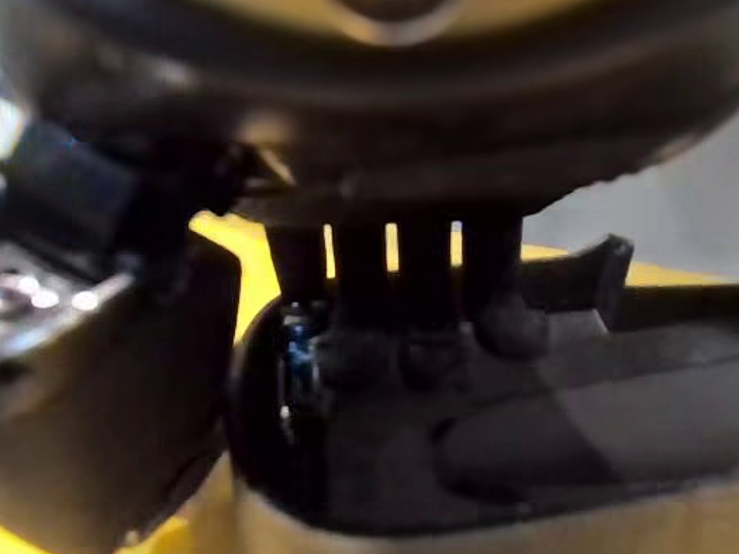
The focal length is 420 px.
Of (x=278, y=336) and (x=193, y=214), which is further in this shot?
(x=278, y=336)

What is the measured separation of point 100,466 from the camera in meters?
0.065

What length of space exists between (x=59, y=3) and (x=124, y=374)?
46 mm

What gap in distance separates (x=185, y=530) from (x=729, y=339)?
0.605 feet

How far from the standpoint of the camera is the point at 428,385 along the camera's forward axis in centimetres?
10.3

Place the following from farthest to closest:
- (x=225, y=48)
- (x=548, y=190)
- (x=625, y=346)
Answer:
(x=625, y=346) → (x=548, y=190) → (x=225, y=48)

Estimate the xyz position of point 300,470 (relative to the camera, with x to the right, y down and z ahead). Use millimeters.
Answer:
(-14, 40, 84)

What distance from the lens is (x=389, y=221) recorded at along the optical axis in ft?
0.255

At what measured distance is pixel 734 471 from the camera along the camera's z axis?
6.9 cm

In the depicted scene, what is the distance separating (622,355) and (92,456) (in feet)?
0.460

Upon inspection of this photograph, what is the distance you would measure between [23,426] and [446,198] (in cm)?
6.9

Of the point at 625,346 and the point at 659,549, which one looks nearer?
the point at 659,549

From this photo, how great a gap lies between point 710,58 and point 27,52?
8.0cm

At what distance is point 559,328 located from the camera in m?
0.139

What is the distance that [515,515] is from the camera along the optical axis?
0.206 ft

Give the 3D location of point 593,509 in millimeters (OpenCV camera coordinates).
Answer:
(33, 35, 63)

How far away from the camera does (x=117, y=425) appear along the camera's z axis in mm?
63

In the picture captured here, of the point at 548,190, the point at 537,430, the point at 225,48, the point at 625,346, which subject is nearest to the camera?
the point at 225,48

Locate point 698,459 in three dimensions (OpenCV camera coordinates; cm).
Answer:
(7.2, 4.0, 9.5)

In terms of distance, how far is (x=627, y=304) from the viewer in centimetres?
18.3

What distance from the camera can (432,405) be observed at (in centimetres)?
9.9

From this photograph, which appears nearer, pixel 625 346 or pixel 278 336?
pixel 278 336

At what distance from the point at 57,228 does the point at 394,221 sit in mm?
52
